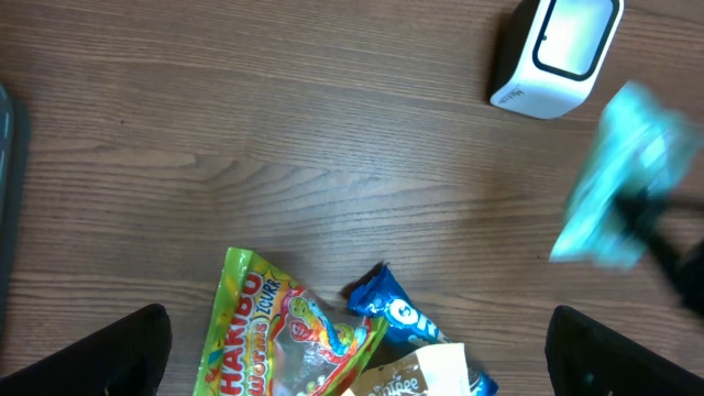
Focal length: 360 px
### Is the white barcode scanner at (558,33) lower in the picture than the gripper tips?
no

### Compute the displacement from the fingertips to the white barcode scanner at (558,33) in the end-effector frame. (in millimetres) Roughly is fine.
right by 201 / up by 66 / forward by 315

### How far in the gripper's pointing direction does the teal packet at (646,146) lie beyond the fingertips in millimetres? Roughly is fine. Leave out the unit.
170

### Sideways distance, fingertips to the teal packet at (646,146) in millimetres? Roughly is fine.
right by 207

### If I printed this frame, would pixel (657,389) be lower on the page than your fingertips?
yes

